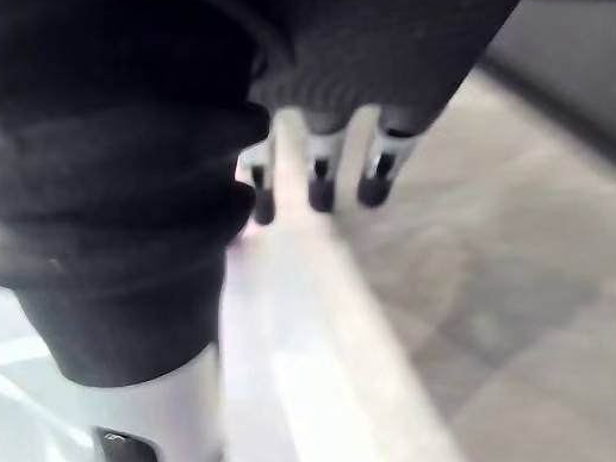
Input: Give me the range from the camera to pixel (x=477, y=45). In millimetres, please. Format: JSON
Output: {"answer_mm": 81}
Input: Give me the range from the camera to pixel (x=170, y=413). In millimetres, please. Format: JSON
Output: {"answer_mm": 61}
Input: Give me the range from the camera to pixel (x=174, y=337). In millimetres, please. Format: JSON
Output: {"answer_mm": 58}
